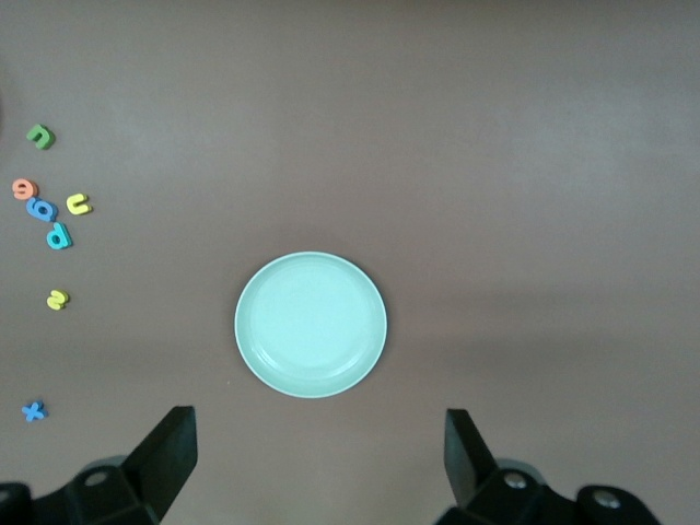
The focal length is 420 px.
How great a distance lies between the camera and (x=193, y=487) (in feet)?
2.025

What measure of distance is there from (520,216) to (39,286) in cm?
65.0

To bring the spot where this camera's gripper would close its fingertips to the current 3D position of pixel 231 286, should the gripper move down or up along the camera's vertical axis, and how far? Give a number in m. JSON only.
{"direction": "up", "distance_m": 0.030}

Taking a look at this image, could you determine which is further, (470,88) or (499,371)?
(499,371)

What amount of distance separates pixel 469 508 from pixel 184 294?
0.539m

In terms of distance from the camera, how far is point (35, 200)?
0.537 m

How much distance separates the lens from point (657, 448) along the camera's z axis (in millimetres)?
622

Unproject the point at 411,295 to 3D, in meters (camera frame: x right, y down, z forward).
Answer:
(0.080, 0.043, 0.577)

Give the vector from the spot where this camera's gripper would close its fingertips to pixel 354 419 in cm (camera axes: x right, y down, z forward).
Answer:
(1.4, 16.2, 44.0)

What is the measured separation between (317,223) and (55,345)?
1.311ft

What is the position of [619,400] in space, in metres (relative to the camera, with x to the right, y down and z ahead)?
(0.388, 0.199, 0.609)

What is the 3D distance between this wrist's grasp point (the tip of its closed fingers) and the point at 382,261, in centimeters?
41.3

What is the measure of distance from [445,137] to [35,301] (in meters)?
0.588

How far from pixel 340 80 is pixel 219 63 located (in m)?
0.152

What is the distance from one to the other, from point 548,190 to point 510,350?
0.737ft

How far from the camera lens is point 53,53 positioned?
51.5 cm

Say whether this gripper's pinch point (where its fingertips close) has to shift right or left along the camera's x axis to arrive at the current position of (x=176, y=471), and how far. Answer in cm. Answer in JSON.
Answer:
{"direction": "left", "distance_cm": 4.6}

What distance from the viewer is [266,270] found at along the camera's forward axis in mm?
548

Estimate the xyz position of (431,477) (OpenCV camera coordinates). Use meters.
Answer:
(0.116, 0.315, 0.622)

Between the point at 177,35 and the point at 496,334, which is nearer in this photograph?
the point at 177,35

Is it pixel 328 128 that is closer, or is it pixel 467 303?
pixel 328 128

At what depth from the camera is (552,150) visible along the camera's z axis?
0.550 metres

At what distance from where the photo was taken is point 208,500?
0.621 meters

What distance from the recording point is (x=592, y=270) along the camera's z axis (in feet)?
1.895

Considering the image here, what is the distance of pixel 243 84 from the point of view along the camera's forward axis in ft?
1.729
